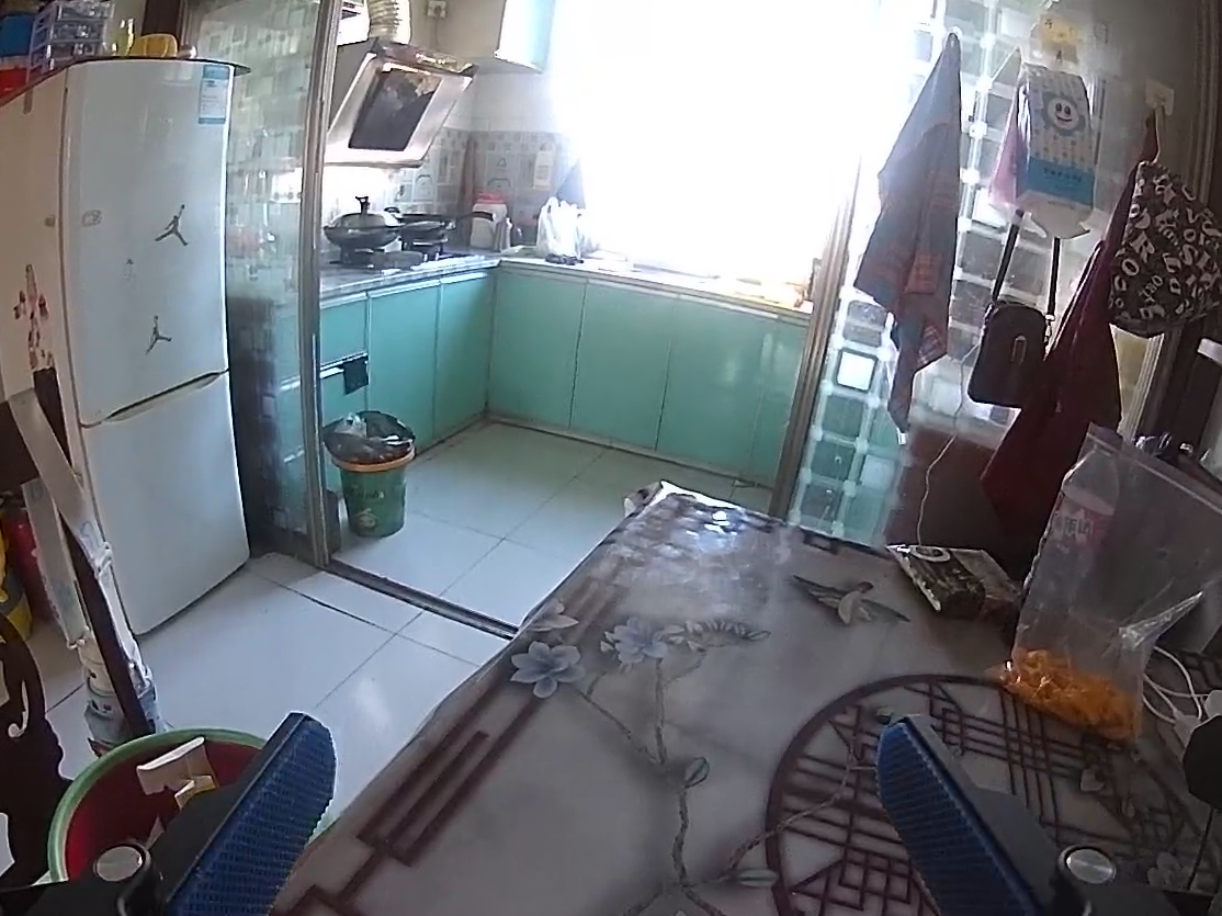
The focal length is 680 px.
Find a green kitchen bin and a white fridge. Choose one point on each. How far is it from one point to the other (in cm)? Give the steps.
Green kitchen bin: pixel (371, 448), depth ≈ 200.9 cm
White fridge: pixel (109, 160), depth ≈ 98.9 cm
Offset across the image ≈ 63.8 cm
Depth offset = 200.9 - 98.9 = 102.0 cm
Distance = √(offset across the image² + depth offset²) = √(63.8² + 102.0²) = 120.3 cm
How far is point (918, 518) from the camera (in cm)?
121.0
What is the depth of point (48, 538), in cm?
52.9
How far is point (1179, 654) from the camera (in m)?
0.635
